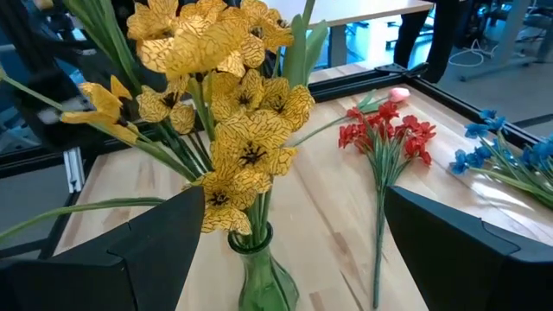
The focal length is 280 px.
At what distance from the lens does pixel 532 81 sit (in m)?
2.237

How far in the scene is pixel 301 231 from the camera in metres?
0.378

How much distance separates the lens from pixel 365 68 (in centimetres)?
75.8

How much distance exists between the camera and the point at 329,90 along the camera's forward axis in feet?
2.209

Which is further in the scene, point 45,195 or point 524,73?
point 524,73

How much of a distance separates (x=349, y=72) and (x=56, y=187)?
0.717 meters

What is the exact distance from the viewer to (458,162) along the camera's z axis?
0.408 m

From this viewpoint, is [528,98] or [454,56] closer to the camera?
[528,98]

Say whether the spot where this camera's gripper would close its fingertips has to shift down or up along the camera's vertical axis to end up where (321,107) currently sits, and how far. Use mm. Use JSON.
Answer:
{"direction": "up", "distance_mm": 122}

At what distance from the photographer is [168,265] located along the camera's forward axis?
75 mm

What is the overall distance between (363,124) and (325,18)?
1.021 m

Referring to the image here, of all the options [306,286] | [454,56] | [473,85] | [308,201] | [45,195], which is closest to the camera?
[306,286]

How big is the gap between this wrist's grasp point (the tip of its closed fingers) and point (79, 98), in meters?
0.226

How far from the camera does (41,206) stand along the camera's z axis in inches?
19.06

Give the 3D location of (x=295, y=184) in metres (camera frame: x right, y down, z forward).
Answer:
(0.034, 0.050, 0.451)

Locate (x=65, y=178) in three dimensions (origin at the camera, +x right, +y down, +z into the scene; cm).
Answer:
(-41.1, 5.0, 54.4)

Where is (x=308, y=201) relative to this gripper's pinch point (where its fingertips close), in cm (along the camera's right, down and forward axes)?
(3.9, 5.4, 31.0)

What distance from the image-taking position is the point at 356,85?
2.232 ft

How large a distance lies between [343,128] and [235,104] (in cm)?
38.7

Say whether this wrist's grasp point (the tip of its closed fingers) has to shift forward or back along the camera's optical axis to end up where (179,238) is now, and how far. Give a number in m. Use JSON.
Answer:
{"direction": "back", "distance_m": 0.028}

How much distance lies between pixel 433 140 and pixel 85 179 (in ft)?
2.132

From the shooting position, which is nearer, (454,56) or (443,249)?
(443,249)

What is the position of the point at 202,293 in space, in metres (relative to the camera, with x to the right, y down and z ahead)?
(-0.084, 0.163, 0.324)

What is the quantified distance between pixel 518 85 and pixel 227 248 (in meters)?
2.809

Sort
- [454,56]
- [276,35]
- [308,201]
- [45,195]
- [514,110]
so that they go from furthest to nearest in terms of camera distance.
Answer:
[454,56] → [514,110] → [45,195] → [308,201] → [276,35]

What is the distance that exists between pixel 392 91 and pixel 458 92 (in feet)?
6.793

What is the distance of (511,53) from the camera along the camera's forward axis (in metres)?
2.481
